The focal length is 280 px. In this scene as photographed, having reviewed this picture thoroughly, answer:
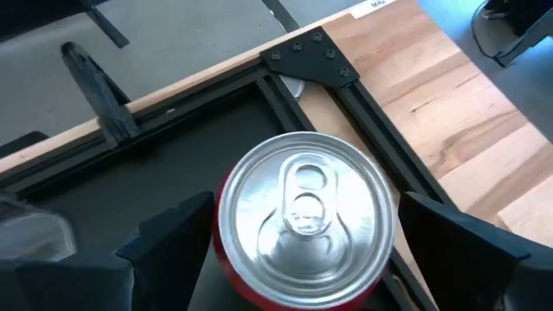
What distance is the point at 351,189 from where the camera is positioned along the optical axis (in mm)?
96

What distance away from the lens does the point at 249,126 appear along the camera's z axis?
234mm

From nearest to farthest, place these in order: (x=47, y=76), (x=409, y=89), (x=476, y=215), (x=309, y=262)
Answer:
1. (x=309, y=262)
2. (x=476, y=215)
3. (x=409, y=89)
4. (x=47, y=76)

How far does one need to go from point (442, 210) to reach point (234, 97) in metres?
0.18

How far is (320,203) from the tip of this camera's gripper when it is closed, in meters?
0.02

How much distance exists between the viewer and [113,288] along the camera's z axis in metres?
0.05

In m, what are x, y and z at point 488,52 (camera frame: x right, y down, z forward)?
(0.973, -0.491, 1.296)

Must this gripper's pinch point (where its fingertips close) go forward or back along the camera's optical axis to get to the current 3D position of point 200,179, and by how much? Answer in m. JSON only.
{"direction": "forward", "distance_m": 0.109}

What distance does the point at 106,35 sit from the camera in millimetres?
1285

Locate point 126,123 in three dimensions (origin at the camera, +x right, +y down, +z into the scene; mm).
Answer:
(-114, -25, 206)

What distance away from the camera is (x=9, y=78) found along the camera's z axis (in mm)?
1199

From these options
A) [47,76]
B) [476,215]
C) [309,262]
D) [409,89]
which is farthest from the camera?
[47,76]

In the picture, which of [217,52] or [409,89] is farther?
[217,52]

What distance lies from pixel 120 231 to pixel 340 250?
0.18 meters

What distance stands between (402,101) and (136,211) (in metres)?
0.23

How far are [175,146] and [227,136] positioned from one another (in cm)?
4.2

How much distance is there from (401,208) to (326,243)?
0.04m

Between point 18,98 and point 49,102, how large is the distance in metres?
0.13

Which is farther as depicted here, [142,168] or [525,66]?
[525,66]

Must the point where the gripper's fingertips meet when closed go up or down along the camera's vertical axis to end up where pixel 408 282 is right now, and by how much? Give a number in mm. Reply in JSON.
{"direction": "down", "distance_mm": 64}

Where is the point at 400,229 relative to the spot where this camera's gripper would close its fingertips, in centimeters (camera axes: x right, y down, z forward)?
(7.8, 3.5, 9.7)

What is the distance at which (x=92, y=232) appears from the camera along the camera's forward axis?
200 mm

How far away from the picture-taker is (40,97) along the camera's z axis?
117.1cm

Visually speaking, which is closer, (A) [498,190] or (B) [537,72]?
(A) [498,190]

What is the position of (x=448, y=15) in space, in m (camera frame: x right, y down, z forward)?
(0.836, -0.705, 1.385)

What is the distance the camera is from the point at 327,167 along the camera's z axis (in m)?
0.10

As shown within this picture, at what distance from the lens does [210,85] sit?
0.23m
